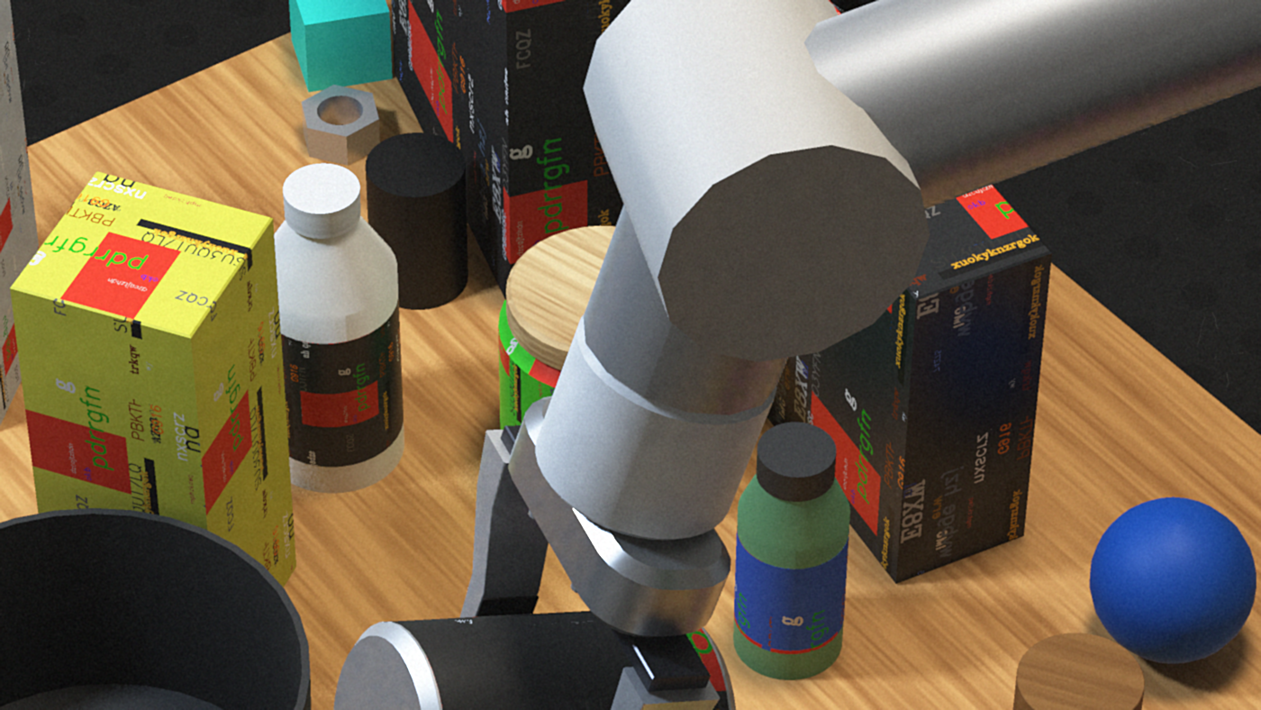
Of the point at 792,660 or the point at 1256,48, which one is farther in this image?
the point at 792,660

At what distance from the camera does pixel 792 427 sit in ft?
5.267

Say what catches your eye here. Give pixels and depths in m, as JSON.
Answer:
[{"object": "block", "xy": [341, 41], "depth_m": 1.901}, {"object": "bottle", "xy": [792, 556], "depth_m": 1.605}]

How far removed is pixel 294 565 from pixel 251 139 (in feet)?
0.891

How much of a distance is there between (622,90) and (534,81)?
0.523 metres

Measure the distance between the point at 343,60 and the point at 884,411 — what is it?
382 mm

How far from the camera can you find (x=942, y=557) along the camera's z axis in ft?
5.555

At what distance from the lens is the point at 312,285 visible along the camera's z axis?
1.658m

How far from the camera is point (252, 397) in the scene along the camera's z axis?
5.239ft

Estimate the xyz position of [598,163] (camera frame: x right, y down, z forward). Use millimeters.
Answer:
(-13, -80, 1768)

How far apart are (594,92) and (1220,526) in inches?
19.29

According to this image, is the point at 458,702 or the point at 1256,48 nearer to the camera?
the point at 1256,48

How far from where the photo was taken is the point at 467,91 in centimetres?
179.2

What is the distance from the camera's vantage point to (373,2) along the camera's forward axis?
1901 mm

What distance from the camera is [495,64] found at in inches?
68.23

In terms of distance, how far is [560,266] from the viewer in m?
1.687

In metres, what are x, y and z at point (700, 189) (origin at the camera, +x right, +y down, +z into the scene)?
(0.019, -0.045, 1.160)

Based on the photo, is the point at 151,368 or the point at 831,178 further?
the point at 151,368
